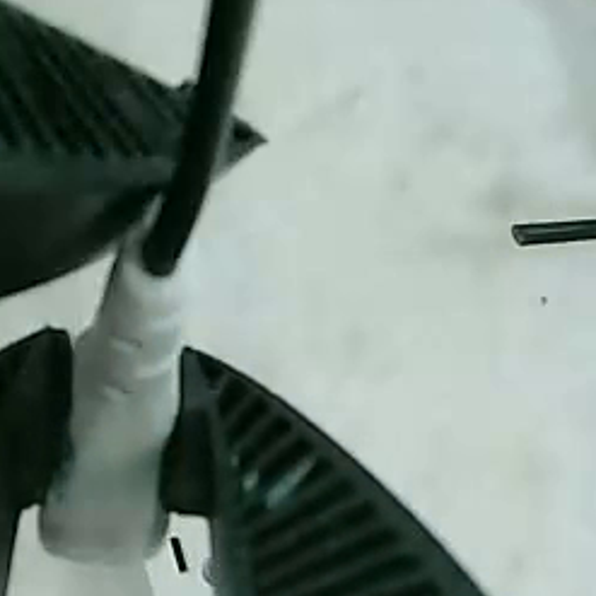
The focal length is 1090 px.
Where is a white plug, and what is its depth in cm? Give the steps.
Position in the image: (100, 493)
Edge pixels: (74, 378), (179, 390)
Size in the image = sqrt((179 - 74)^2 + (390 - 378)^2) = 106 px
Physical size: about 1.2 cm
Depth = focal length * physical size / size in the image = 1090 * 1.2 / 106 = 12.3 cm
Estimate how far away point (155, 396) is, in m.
0.121
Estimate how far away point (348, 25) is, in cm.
26.4
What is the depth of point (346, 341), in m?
0.241
